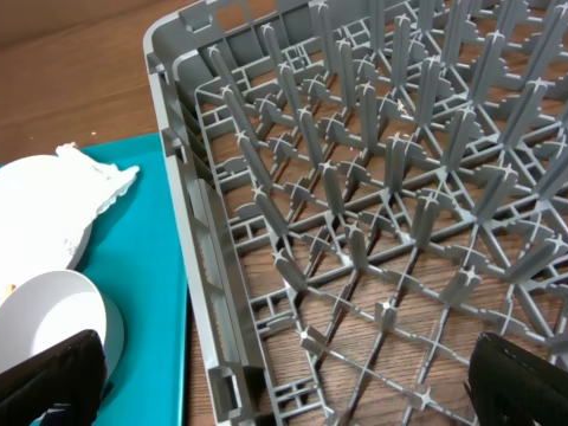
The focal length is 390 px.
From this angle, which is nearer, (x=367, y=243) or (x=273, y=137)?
(x=367, y=243)

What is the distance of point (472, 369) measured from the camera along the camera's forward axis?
95mm

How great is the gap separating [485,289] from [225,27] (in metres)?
0.35

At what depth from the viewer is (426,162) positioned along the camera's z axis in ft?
1.12

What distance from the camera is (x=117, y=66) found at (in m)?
0.51

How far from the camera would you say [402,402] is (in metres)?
0.28

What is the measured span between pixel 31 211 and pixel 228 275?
277mm

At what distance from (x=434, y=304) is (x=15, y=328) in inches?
14.42

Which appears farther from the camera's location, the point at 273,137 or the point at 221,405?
the point at 273,137

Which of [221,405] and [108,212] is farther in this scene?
[108,212]

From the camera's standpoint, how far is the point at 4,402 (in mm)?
63

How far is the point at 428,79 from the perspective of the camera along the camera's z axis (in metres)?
0.30

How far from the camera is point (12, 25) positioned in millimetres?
558

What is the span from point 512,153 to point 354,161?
134 mm

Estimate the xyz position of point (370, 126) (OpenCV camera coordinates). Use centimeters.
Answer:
(7.6, -7.6, 33.3)

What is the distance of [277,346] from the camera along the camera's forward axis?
1.035ft

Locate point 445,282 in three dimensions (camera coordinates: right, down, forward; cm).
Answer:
(12.9, 5.5, 30.6)
